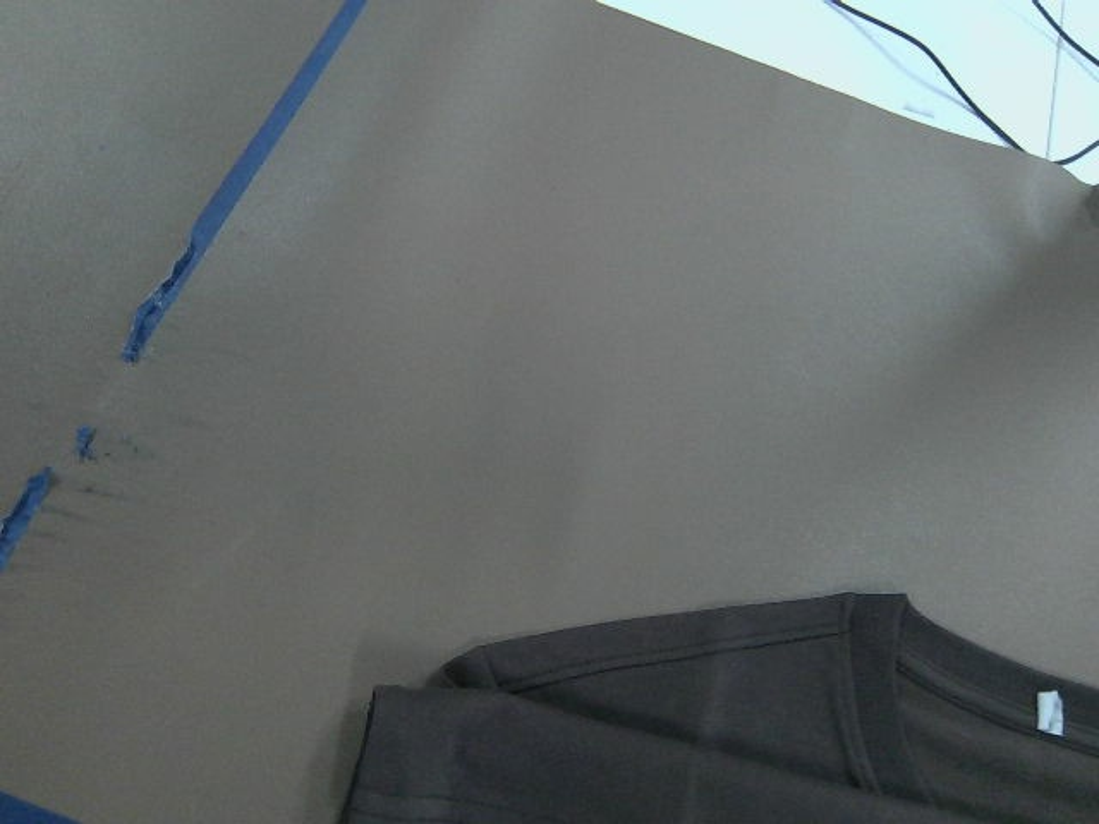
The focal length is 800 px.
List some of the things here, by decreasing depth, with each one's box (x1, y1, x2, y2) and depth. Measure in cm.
blue tape: [122, 0, 367, 362]; 32.1 cm
blue tape: [76, 426, 96, 462]; 28.3 cm
dark gray t-shirt: [349, 594, 1099, 824]; 27.9 cm
blue tape: [0, 467, 52, 572]; 26.8 cm

